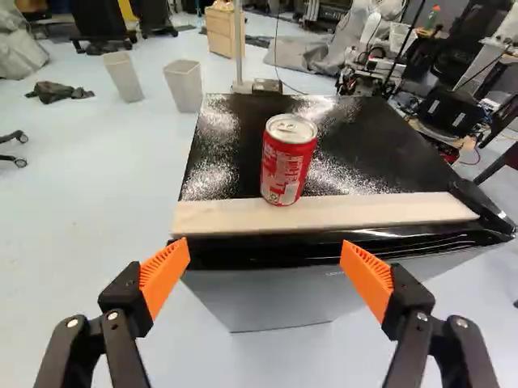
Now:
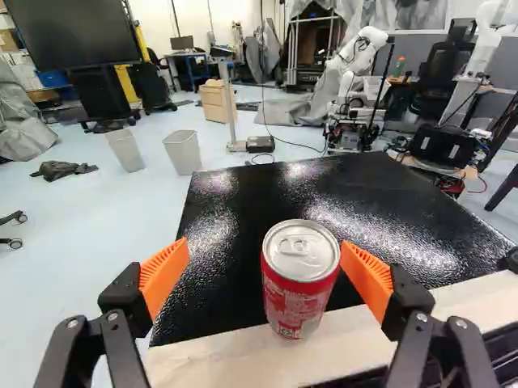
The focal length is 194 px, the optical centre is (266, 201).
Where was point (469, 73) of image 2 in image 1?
[498, 37]
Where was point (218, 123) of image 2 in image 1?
[224, 57]
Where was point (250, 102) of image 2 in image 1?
[261, 36]
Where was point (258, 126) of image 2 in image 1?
[267, 67]
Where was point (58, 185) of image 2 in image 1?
[55, 108]
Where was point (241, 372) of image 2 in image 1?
[241, 217]
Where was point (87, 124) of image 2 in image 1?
[80, 43]
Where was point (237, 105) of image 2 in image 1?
[247, 38]
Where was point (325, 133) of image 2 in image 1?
[338, 84]
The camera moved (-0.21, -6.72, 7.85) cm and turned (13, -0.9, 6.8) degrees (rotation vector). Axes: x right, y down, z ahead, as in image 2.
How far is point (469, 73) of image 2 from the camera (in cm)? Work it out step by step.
Match in image 1: (498, 37)
Lens distortion: too large to triangulate
Estimated depth ≈ 117.8 cm
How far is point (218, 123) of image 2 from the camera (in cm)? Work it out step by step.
Match in image 1: (224, 57)
Lens distortion: small
Corrected for the turn = (224, 57) rotated by (-13, 0.9, -6.8) degrees = (220, 121)
Shift in x = 220 - 218 = 2 px, too small to triangulate
Estimated depth ≈ 342.1 cm
